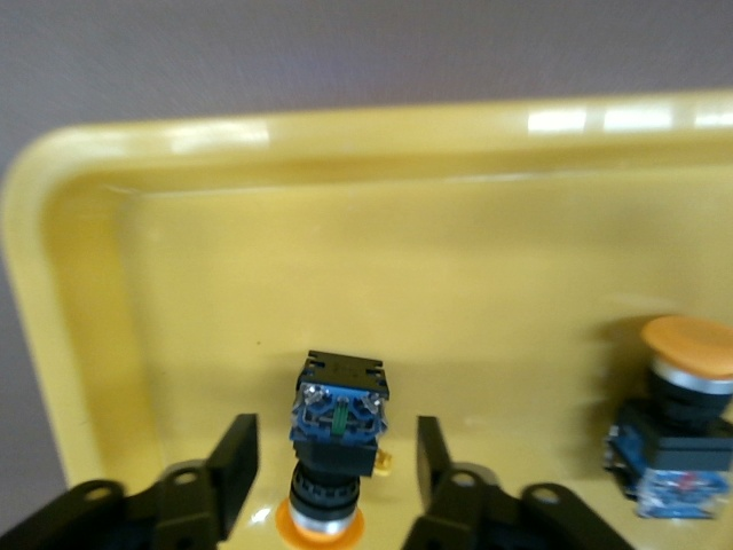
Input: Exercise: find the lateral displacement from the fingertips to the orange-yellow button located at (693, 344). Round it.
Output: Right: 5 inches
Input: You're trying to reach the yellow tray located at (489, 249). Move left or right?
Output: Right
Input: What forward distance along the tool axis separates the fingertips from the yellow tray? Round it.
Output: 1 inch
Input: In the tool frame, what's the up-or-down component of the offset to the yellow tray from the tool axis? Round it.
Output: Up: 3 inches
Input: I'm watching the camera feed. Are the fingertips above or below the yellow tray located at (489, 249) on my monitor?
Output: Below
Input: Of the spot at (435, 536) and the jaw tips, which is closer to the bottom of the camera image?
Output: The spot at (435, 536)
